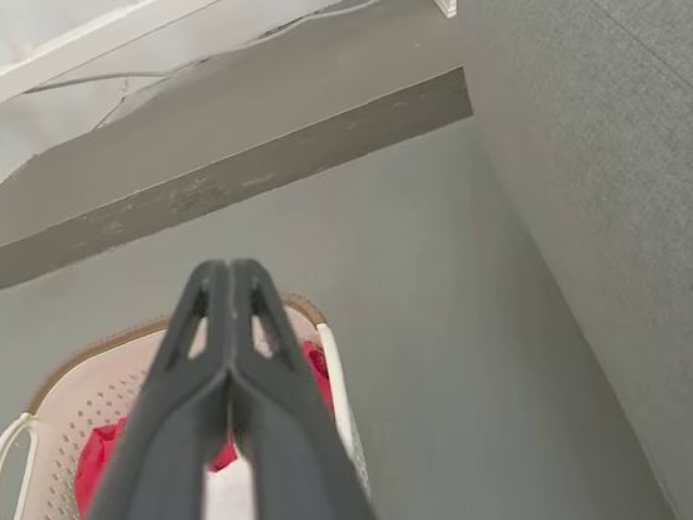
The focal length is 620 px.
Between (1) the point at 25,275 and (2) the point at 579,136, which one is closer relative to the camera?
(2) the point at 579,136

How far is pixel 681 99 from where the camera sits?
0.276 metres

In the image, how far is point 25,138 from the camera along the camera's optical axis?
3.219 ft

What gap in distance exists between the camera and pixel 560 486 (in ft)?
1.592

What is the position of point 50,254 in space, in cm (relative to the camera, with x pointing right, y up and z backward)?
(-43.2, 0.7, -84.6)

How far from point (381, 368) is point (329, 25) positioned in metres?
0.591

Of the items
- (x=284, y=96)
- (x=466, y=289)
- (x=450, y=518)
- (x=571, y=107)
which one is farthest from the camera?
(x=284, y=96)

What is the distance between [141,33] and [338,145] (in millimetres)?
306

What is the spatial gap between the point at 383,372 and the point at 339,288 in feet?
0.392

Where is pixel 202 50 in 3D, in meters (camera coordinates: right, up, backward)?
(-0.246, 0.370, -1.038)

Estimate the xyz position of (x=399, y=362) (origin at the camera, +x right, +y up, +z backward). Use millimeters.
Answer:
(47, -93, -596)

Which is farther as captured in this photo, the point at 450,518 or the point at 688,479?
the point at 450,518

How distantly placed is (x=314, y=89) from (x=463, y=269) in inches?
13.44

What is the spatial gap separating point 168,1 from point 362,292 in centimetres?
45.3

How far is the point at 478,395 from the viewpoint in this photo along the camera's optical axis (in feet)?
1.811

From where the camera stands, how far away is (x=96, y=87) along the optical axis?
105.1cm

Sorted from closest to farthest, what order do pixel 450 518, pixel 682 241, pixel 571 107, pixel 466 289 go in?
pixel 682 241 < pixel 571 107 < pixel 450 518 < pixel 466 289

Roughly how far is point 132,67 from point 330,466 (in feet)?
3.545

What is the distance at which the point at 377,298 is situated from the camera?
0.653 meters

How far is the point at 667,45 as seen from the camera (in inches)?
11.35

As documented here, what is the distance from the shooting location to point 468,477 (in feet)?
1.668

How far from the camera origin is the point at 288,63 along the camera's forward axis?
91.4 centimetres
